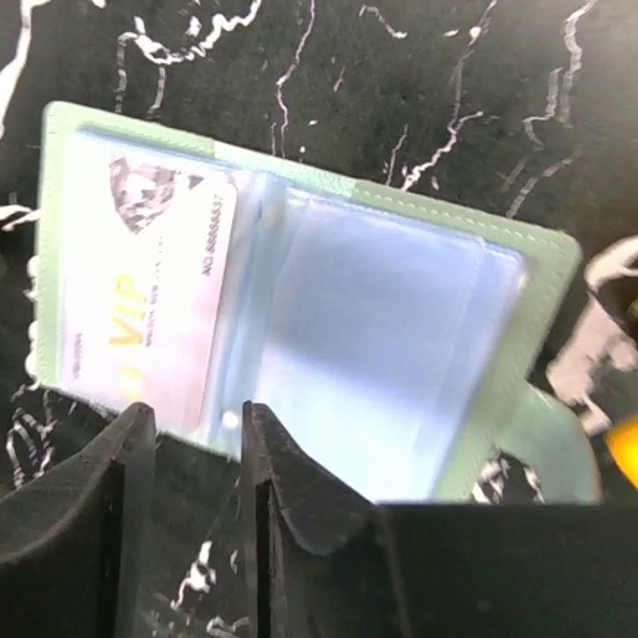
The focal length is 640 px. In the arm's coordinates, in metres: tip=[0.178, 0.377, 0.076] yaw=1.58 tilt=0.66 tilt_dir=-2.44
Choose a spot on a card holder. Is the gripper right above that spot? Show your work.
Card holder: pixel (250, 280)
Going straight down, the gripper lands at: (282, 335)
Error right in the picture: about -0.009 m
Error up in the picture: about 0.018 m
Picture right, in the arm's axes = (cos(yaw), sin(yaw)) = (cos(1.58), sin(1.58)) = (-0.009, 1.000)
Picture up, in the arm's axes = (-sin(yaw), cos(yaw)) = (-1.000, -0.009)
Move = error right * picture right + error up * picture up = -0.009 * (-0.009, 1.000) + 0.018 * (-1.000, -0.009) = (-0.018, -0.009) m
Target = tip + move = (0.178, 0.377) + (-0.018, -0.009) = (0.160, 0.368) m
Distance to move = sqrt((-0.018)^2 + (-0.009)^2) = 0.02012 m
Lined up (within 0.02 m)? 0.02012 >= 0.02, so no
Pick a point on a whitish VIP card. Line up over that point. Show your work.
Whitish VIP card: pixel (146, 199)
Going straight down, the gripper lands at: (282, 335)
Error right in the picture: about -0.042 m
Error up in the picture: about 0.040 m
Picture right, in the arm's axes = (cos(yaw), sin(yaw)) = (cos(1.58), sin(1.58)) = (-0.009, 1.000)
Picture up, in the arm's axes = (-sin(yaw), cos(yaw)) = (-1.000, -0.009)
Move = error right * picture right + error up * picture up = -0.042 * (-0.009, 1.000) + 0.040 * (-1.000, -0.009) = (-0.040, -0.042) m
Target = tip + move = (0.178, 0.377) + (-0.040, -0.042) = (0.138, 0.335) m
Distance to move = sqrt((-0.040)^2 + (-0.042)^2) = 0.058 m
Lined up already (within 0.02 m)? 0.058 >= 0.02, so no
